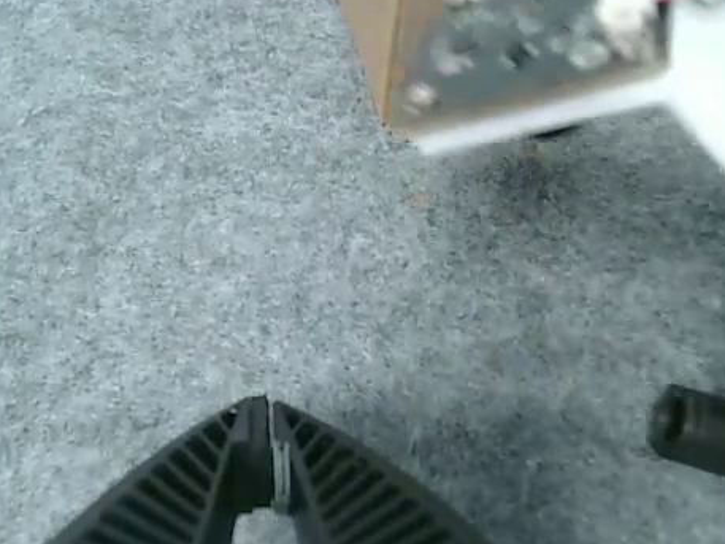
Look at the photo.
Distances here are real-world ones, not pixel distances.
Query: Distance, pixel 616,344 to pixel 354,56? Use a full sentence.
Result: The estimated distance from pixel 354,56 to pixel 616,344 is 12.5 cm.
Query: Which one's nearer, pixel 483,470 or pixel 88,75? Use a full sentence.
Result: Of pixel 483,470 and pixel 88,75, the camera is closer to pixel 483,470.
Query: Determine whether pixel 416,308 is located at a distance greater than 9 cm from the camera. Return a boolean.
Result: True
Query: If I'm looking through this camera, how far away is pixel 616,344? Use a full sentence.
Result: Looking through the camera, pixel 616,344 is about 19.6 cm away.
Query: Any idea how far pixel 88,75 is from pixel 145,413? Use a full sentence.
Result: The distance from pixel 88,75 to pixel 145,413 is 11.8 cm.
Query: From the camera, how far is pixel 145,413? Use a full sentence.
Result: Judging by eye, pixel 145,413 is 17.8 cm from the camera.
